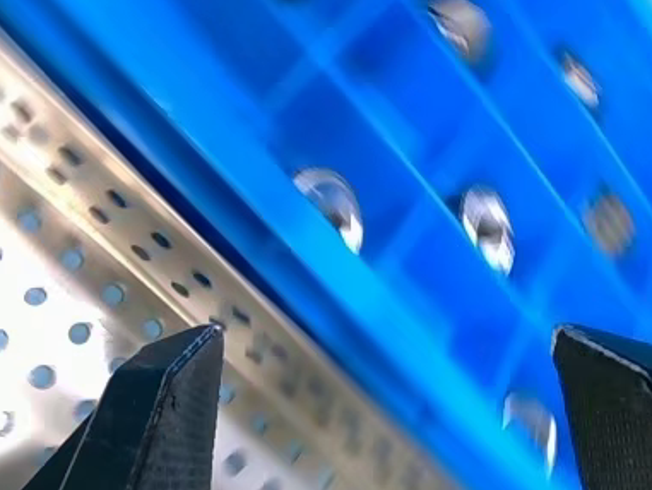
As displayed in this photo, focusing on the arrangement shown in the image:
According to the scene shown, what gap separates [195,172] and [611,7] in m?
0.191

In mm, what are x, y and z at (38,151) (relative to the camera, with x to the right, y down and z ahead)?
(-72, -23, 167)

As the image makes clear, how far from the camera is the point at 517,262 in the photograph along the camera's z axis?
23.7 cm

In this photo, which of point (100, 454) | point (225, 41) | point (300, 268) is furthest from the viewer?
point (225, 41)

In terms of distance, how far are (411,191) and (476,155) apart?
0.042 m

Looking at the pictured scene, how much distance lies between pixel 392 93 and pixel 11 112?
12.4 cm

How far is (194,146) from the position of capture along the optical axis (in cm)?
14.8

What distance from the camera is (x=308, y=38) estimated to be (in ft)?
0.675

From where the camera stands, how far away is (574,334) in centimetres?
9.9

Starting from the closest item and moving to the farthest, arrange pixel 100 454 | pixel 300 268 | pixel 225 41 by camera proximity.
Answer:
pixel 100 454, pixel 300 268, pixel 225 41

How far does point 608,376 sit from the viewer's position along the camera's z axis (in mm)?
86

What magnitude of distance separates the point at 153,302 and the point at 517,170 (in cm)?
13.2

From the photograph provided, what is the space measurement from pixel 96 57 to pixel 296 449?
0.121m

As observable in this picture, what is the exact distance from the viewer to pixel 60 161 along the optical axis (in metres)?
0.169

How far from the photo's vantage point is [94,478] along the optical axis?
0.213ft

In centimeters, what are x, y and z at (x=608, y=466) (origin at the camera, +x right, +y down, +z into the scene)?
(3.5, 2.8, 8.3)

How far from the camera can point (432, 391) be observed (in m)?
0.170

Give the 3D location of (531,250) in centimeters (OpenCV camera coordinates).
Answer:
(7.2, 0.2, 24.0)

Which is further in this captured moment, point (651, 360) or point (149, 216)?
point (149, 216)

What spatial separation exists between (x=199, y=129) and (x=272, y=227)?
0.027m

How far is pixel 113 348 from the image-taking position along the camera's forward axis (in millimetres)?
173

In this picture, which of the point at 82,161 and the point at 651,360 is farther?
the point at 82,161

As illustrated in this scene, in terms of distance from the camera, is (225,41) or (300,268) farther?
(225,41)
